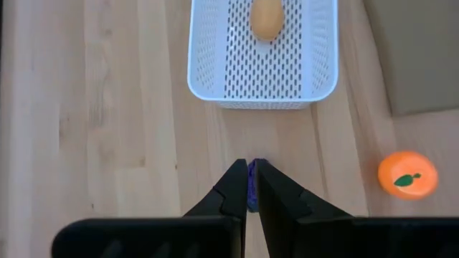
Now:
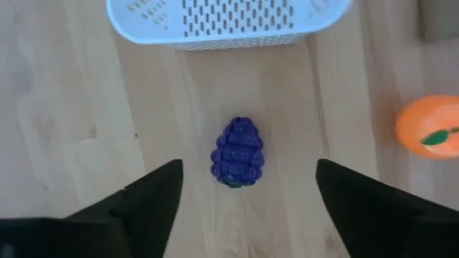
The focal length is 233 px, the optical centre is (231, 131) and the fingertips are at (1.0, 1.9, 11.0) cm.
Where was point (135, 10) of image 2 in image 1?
[199, 79]
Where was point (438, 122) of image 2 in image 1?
[404, 168]
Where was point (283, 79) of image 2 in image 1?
[293, 133]
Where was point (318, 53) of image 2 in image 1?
[318, 117]
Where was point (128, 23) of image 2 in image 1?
[195, 86]
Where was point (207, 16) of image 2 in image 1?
[241, 87]
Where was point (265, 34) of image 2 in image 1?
[282, 100]
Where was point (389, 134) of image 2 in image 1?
[375, 181]
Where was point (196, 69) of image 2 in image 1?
[230, 121]
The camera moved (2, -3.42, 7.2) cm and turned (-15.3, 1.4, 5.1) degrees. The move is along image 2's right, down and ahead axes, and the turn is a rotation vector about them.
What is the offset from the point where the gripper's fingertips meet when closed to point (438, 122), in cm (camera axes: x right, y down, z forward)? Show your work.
Same point in image 1: (404, 168)
Lens distortion: small
Without the rotation = (404, 168) rotated by (15.3, -1.4, -5.1) degrees = (395, 90)
Parallax in x = 395 − 438 = -43 px
Pixels from centre = 395 − 231 = 164 px
Depth = (focal length × move right − pixels from centre × move ahead) ÷ parallax = (233 × 2 − 164 × 7.2) ÷ (-43) = (466 − 1180.8) ÷ (-43) = -714.8 ÷ (-43) = 16.6 cm
Right of the camera ≈ 15.0 cm
Down from the camera ≈ -0.7 cm
Offset = (right, down, depth) − fingertips = (15.0, -0.7, 16.6) − (1.0, 1.9, 11.0) = (14.0, -2.6, 5.6) cm
If I closed now, would that point be between the fingertips? no
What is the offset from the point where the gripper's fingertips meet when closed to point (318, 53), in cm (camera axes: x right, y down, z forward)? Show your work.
Same point in image 1: (318, 117)
Lens distortion: small
Without the rotation = (318, 117) rotated by (15.3, -1.4, -5.1) degrees = (312, 44)
Parallax in y = 44 − 53 = -9 px, too small to triangulate
Depth ≈ 21.5 cm
Right of the camera = (x − centre x) × depth ÷ focal length = (318 − 231) × 21.5 ÷ 233 = 8.0 cm
Down from the camera = (y − centre y) × depth ÷ focal length = (53 − 131) × 21.5 ÷ 233 = -7.2 cm
Offset = (right, down, depth) − fingertips = (8.0, -7.2, 21.5) − (1.0, 1.9, 11.0) = (7.0, -9.1, 10.5) cm
If I closed now, would that point be between the fingertips? no
